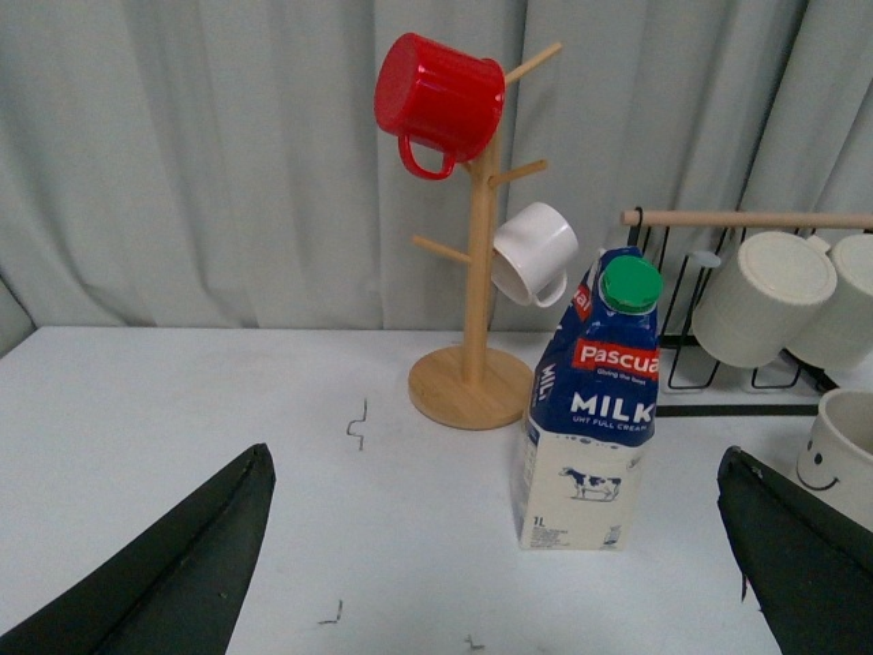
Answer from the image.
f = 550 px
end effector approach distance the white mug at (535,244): 0.37 meters
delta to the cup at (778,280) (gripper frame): 0.26 meters right; 0.10 meters down; 0.31 meters forward
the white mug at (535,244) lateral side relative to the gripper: right
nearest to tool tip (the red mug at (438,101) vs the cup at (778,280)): the red mug
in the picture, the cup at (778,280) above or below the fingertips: above
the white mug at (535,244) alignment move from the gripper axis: 0.08 meters right; 0.10 meters down
